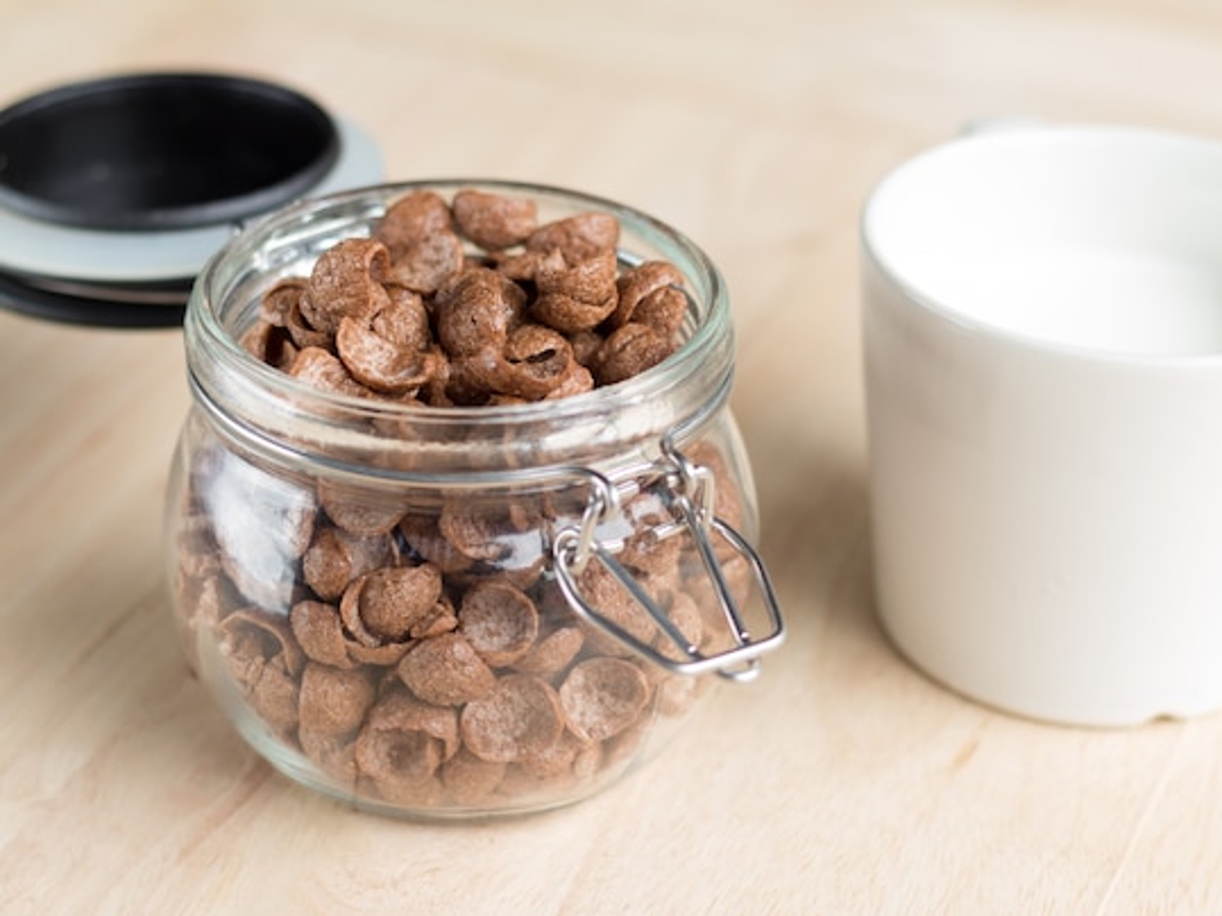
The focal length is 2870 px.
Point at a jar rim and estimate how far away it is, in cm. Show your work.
Pixel: (429, 420)
Edge pixels: (189, 307), (728, 334)
Size in the image = √((728 − 189)² + (334 − 307)²) = 540 px
Physical size ≈ 9.8 cm
Distance = focal length × physical size / size in the image = 2870 × 9.8 / 540 = 52.1 cm
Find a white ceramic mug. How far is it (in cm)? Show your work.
Pixel: (1107, 413)
Edge pixels: (1066, 722), (1143, 132)
Size in the image = √((1143 − 1066)² + (722 − 132)²) = 595 px
Physical size ≈ 11.7 cm
Distance = focal length × physical size / size in the image = 2870 × 11.7 / 595 = 56.4 cm
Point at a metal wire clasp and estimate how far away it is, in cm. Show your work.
Pixel: (701, 533)
Edge pixels: (581, 470), (758, 674)
Size in the image = √((758 − 581)² + (674 − 470)²) = 270 px
Physical size ≈ 4.8 cm
Distance = focal length × physical size / size in the image = 2870 × 4.8 / 270 = 51.0 cm
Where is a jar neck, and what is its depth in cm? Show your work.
Pixel: (425, 427)
Edge pixels: (189, 350), (728, 382)
Size in the image = √((728 − 189)² + (382 − 350)²) = 540 px
Physical size ≈ 9.6 cm
Distance = focal length × physical size / size in the image = 2870 × 9.6 / 540 = 51.0 cm
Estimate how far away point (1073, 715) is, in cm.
57.4
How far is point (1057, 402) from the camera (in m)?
0.532
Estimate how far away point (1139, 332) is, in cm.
57.9
